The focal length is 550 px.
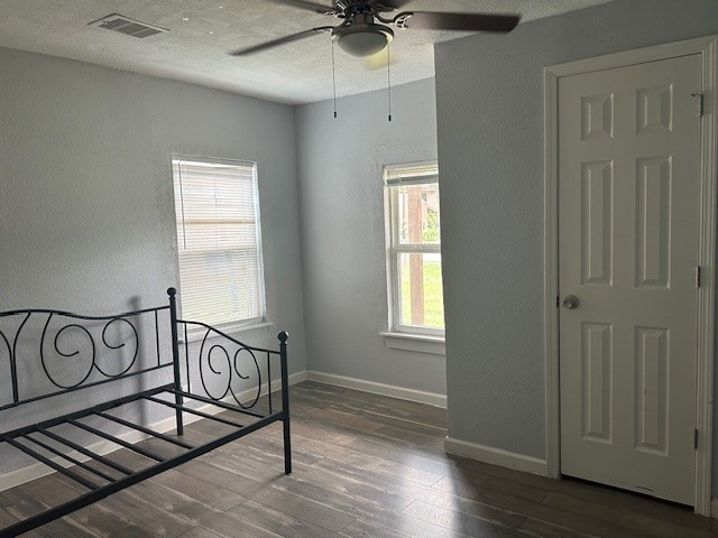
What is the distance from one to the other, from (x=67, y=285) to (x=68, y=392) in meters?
0.64

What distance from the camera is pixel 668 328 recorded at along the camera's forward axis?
8.39 feet

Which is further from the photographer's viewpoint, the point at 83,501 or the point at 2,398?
the point at 2,398

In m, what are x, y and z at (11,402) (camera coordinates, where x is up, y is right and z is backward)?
(-0.73, -1.90, -3.01)

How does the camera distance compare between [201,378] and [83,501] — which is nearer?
[83,501]

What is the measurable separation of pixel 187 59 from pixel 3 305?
175 cm

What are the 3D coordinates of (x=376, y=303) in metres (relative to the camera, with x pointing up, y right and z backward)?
(-0.28, 0.14, -4.43)

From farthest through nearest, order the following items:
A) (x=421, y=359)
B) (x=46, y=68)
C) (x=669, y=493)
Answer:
(x=421, y=359)
(x=46, y=68)
(x=669, y=493)

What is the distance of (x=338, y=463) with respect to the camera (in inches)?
127

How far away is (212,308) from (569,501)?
271 centimetres

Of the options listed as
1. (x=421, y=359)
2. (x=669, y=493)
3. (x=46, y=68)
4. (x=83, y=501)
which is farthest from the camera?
(x=421, y=359)

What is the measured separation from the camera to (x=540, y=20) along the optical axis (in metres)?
2.77

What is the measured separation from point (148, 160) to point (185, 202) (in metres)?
0.40

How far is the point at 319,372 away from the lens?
4.85m

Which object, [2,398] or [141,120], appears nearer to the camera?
[2,398]

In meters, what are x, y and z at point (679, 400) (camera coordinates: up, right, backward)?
(-0.61, 1.49, -2.55)

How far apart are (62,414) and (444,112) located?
283 centimetres

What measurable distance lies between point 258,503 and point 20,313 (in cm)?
164

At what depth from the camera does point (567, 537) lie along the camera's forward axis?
240cm

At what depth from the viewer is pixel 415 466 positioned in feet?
10.3

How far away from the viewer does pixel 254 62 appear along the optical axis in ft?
11.2

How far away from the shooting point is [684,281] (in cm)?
250

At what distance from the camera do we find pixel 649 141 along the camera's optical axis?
253 centimetres
